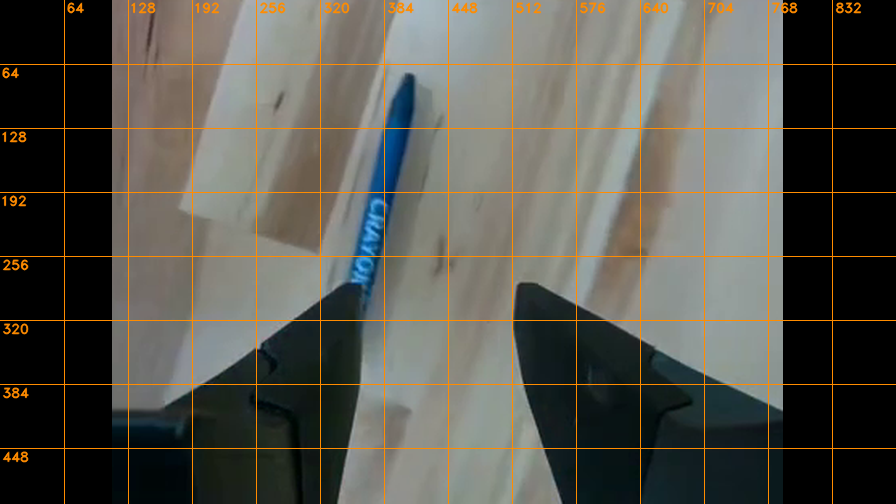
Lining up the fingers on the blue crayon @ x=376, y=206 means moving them 2 centimeters left and 0 centimeters up.
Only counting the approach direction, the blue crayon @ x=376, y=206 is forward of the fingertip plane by 5 centimeters.
